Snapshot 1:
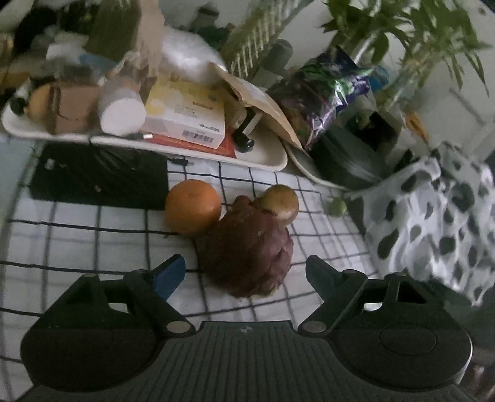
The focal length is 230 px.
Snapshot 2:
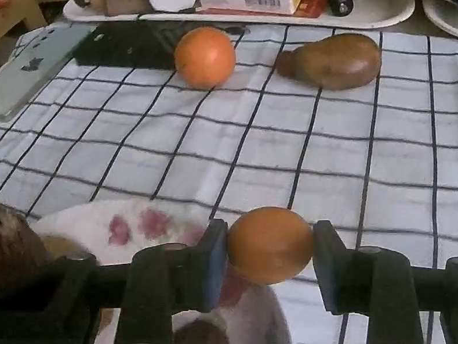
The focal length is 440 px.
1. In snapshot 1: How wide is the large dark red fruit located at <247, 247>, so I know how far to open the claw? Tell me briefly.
Roughly 70 mm.
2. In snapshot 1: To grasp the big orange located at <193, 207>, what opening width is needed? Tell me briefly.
Approximately 49 mm.
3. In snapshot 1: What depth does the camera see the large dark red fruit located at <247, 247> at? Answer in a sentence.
I'd estimate 162 mm.
